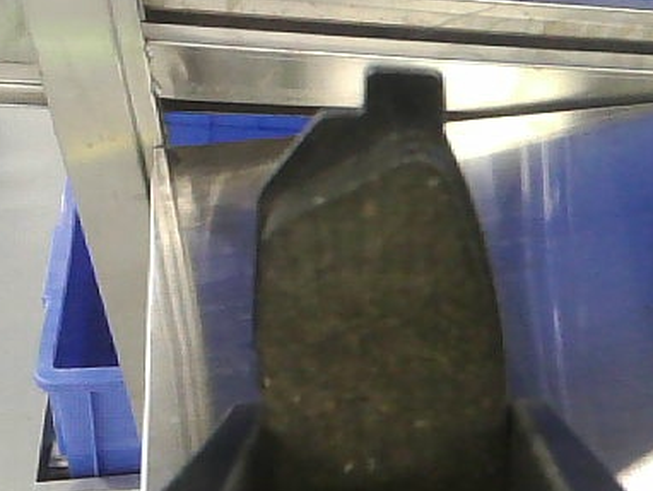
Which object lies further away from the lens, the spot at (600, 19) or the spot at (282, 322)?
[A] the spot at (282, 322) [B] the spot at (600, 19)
B

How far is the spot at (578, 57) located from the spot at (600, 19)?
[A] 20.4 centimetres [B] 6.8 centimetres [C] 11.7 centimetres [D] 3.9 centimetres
D

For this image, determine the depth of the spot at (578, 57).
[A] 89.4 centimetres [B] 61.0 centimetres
B

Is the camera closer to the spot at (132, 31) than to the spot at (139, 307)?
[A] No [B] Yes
B

